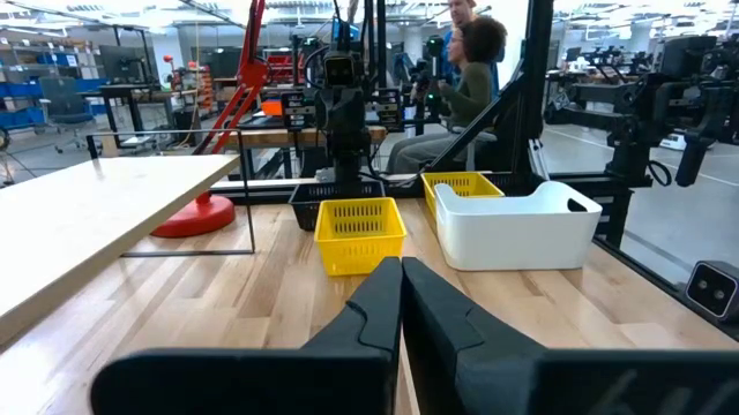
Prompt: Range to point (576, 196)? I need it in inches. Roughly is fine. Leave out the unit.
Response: 20

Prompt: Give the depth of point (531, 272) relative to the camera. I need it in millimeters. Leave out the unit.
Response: 470

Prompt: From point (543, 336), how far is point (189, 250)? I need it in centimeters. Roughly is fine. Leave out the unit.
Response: 49

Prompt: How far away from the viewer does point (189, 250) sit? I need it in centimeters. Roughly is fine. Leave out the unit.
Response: 56

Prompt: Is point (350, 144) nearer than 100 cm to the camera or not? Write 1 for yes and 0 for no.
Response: 1

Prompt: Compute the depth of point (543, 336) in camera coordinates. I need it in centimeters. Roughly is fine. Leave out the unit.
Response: 36

